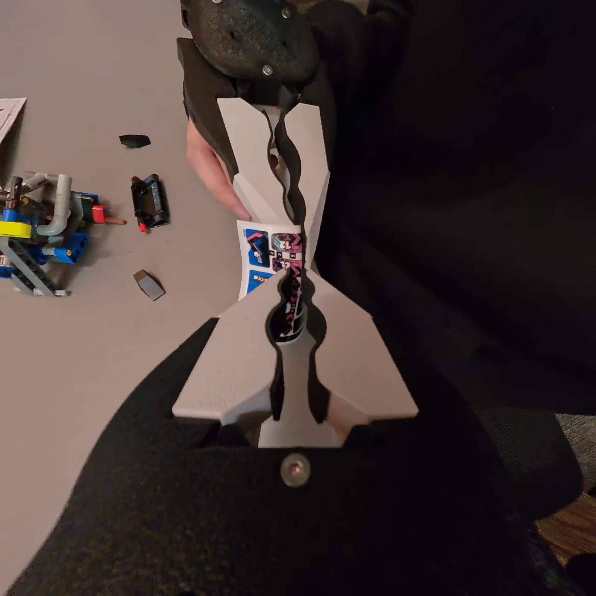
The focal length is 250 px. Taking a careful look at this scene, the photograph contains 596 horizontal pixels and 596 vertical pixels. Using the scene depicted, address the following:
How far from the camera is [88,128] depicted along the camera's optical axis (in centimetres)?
27.3

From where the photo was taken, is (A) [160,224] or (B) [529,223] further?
(A) [160,224]

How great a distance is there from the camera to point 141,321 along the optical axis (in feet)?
0.686

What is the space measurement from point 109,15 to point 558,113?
0.536 m

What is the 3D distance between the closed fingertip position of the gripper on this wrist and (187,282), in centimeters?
12.2

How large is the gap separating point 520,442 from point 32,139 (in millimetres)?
571

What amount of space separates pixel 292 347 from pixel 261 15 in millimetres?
215

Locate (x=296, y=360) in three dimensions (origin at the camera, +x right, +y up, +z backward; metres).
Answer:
(-0.001, -0.052, -0.208)

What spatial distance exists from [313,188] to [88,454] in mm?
236

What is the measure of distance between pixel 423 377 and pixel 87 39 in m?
0.534

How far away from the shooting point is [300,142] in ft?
0.490

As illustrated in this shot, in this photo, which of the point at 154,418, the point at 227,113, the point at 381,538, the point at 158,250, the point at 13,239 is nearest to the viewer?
the point at 381,538

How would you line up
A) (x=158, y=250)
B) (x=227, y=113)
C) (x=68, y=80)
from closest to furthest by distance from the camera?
(x=227, y=113) → (x=158, y=250) → (x=68, y=80)

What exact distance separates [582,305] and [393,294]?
0.344 ft

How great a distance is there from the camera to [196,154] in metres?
0.165

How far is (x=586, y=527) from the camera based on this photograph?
1.535ft

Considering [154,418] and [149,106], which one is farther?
[149,106]

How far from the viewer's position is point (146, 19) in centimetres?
34.8

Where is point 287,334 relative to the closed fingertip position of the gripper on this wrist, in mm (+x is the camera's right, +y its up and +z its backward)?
(-7, -38, -8)

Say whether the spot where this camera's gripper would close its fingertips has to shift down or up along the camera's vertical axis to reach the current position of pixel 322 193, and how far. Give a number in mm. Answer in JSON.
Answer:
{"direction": "up", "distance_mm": 50}

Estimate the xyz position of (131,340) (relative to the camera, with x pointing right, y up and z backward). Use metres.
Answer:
(-0.135, -0.034, -0.203)

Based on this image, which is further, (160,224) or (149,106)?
(149,106)

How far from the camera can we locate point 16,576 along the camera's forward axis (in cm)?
15.1

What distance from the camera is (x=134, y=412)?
0.064 m

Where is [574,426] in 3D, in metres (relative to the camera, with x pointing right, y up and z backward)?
(0.916, -0.425, -0.827)

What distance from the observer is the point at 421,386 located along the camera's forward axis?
0.072 meters

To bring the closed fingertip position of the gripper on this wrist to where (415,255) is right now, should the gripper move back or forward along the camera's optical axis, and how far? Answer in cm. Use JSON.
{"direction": "forward", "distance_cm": 3.3}
